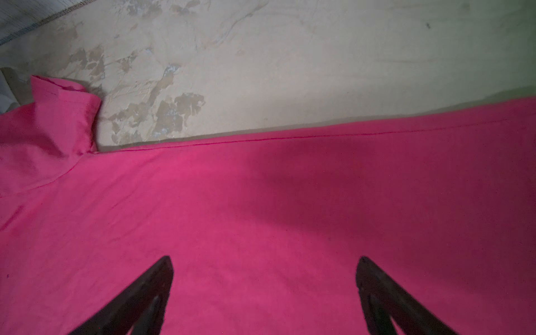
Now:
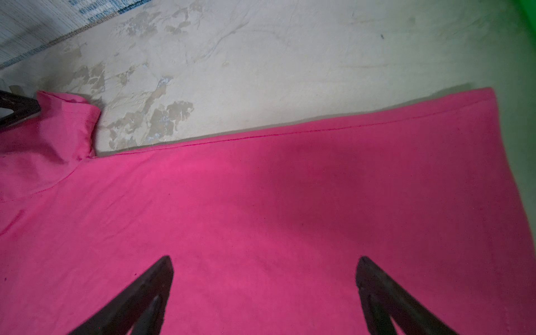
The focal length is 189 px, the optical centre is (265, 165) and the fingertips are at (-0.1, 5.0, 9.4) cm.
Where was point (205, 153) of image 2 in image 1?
[219, 154]
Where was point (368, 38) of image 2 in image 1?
[411, 27]
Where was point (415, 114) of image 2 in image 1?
[465, 120]
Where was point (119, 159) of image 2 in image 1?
[123, 155]
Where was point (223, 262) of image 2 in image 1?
[240, 274]
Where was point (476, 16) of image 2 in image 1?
out of view
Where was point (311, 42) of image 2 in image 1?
[341, 29]
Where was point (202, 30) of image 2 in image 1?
[214, 10]
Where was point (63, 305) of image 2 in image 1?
[69, 307]
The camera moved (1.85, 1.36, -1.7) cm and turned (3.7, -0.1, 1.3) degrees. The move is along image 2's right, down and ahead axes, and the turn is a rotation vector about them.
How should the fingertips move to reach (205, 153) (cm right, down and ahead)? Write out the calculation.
Same point in image 1: (219, 154)
Lens distortion: small
Without the rotation = (219, 154) rotated by (-3.7, 0.1, -1.3) degrees = (219, 167)
Disparity in x = 219 − 205 = 14 px
Pixels from centre = 219 − 265 = -46 px
Depth = (focal length × move right − pixels from centre × move ahead) ÷ disparity = (189 × 1.85 − (-46) × (-1.7)) ÷ 14 = (349.65 − 78.2) ÷ 14 = 271.45 ÷ 14 = 19.4 cm
Right of the camera = (x − centre x) × depth ÷ focal length = (205 − 265) × 19.4 ÷ 189 = -6.2 cm
Down from the camera = (y − centre y) × depth ÷ focal length = (153 − 165) × 19.4 ÷ 189 = -1.2 cm
From the fingertips = (right, down, depth) − fingertips = (-6.2, -1.2, 19.4) − (-0.1, 5.0, 9.4) = (-6.1, -6.2, 10.0) cm
If I closed now, would that point be between the fingertips? no
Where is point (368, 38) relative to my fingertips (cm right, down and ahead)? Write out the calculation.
Same point in image 1: (411, 27)
Lens distortion: small
Without the rotation = (411, 27) rotated by (-3.7, 0.1, -1.3) degrees = (402, 42)
Disparity in x = 402 − 368 = 34 px
Pixels from centre = 402 − 265 = 137 px
Depth = (focal length × move right − pixels from centre × move ahead) ÷ disparity = (189 × 1.85 − 137 × (-1.7)) ÷ 34 = (349.65 − (-232.9)) ÷ 34 = 582.55 ÷ 34 = 17.1 cm
Right of the camera ≈ 9.4 cm
Down from the camera ≈ -10.8 cm
From the fingertips = (right, down, depth) − fingertips = (9.4, -10.8, 17.1) − (-0.1, 5.0, 9.4) = (9.5, -15.8, 7.7) cm
If I closed now, would that point be between the fingertips? no
